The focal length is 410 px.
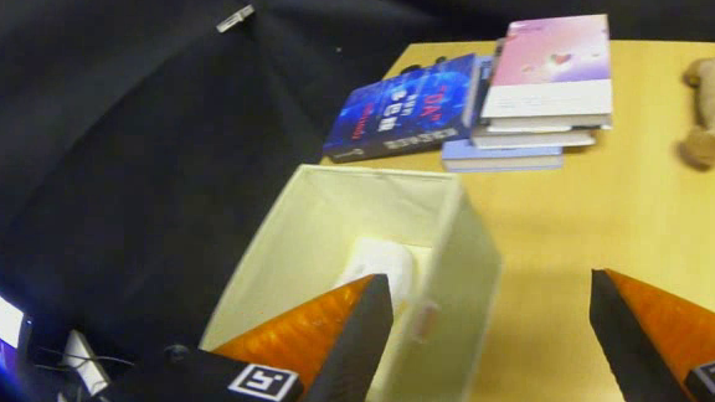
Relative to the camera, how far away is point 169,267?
918 millimetres

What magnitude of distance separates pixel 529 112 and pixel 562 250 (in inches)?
7.48

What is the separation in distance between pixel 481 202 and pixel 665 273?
0.253 meters

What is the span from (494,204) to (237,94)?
2.444 feet

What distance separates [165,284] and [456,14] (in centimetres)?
98.6

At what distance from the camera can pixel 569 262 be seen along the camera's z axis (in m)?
0.401

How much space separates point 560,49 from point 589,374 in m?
0.481

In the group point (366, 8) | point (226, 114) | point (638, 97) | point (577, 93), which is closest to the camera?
point (577, 93)

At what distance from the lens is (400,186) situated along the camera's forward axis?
38.1 centimetres

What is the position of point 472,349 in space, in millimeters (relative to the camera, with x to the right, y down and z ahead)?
(103, 180, 386)

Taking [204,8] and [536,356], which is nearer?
[536,356]

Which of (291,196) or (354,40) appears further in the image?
(354,40)

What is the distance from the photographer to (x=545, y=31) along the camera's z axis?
51.5cm

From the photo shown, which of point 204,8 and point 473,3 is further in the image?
point 204,8

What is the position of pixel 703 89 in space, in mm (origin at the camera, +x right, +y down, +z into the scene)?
(437, -149, 365)

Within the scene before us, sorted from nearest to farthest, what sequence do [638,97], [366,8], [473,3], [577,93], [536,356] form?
[536,356] → [577,93] → [638,97] → [473,3] → [366,8]

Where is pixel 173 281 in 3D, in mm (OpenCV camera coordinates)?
(-470, 243, 924)

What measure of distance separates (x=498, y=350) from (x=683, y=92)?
481mm

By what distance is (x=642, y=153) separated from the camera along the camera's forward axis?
1.372 feet

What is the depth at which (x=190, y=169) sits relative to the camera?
93.6 centimetres

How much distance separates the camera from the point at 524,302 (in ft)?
1.327

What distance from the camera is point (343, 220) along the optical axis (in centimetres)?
51.0

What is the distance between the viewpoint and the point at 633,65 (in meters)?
0.502
